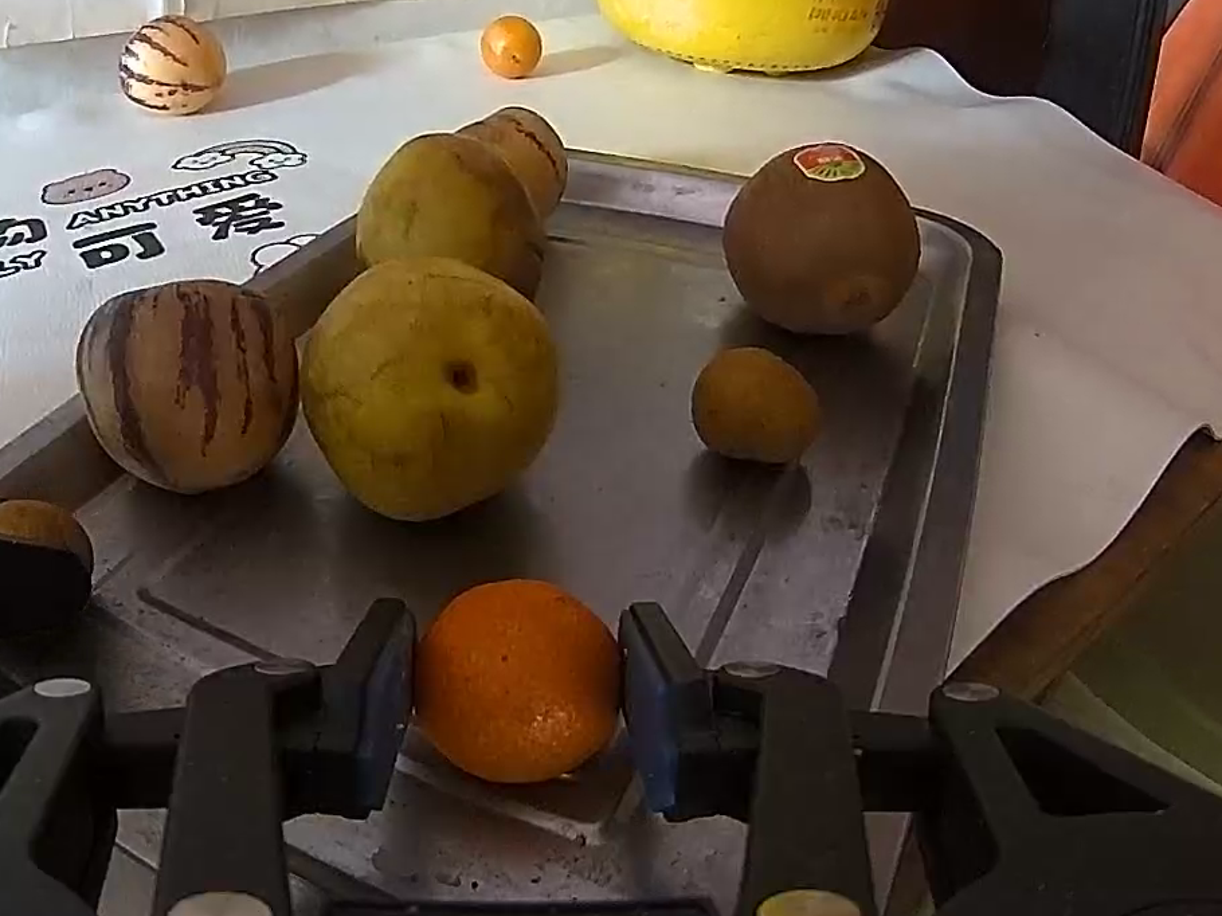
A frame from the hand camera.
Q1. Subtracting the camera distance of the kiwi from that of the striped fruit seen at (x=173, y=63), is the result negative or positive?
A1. positive

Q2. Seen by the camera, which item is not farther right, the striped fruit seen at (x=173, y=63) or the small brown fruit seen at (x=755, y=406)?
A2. the striped fruit

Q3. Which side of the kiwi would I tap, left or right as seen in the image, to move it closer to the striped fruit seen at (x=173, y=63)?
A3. right

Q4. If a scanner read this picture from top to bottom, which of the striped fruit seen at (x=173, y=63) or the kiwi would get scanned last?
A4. the kiwi

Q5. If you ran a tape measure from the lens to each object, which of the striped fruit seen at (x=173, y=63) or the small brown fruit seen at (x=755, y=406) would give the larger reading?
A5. the striped fruit

